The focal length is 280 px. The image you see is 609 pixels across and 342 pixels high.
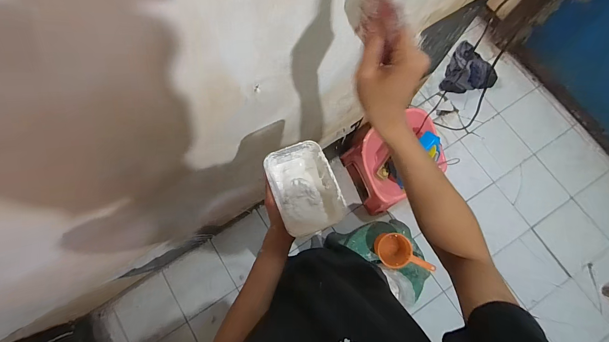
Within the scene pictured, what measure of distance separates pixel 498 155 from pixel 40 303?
6.791 ft

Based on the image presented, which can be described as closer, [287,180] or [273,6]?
[273,6]

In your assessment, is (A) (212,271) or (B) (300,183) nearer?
(B) (300,183)

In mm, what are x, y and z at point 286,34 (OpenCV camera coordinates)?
(-28, -209, 423)

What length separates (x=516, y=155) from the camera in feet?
4.940

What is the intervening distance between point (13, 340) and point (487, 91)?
2431 mm

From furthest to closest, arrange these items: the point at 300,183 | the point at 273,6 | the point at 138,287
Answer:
the point at 138,287 → the point at 300,183 → the point at 273,6

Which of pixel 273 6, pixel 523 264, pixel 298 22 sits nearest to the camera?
pixel 273 6

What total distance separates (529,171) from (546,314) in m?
0.776

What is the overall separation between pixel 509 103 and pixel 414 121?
2.804ft

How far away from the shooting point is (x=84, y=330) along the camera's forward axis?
1231mm

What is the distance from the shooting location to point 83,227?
577 millimetres

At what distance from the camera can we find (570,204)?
1465 mm

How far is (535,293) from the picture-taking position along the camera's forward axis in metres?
1.507

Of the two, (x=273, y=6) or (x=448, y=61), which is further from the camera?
(x=448, y=61)

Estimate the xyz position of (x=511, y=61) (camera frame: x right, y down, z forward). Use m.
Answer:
(1.191, -0.629, 1.596)

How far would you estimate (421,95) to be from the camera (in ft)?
5.279

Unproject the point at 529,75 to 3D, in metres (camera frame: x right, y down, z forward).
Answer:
(1.314, -0.560, 1.618)

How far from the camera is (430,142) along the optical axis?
1.033m

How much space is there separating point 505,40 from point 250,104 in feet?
5.473

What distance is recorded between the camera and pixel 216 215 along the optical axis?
1289 millimetres

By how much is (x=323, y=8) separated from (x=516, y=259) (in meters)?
1.774

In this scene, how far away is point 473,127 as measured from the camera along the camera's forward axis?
5.208ft
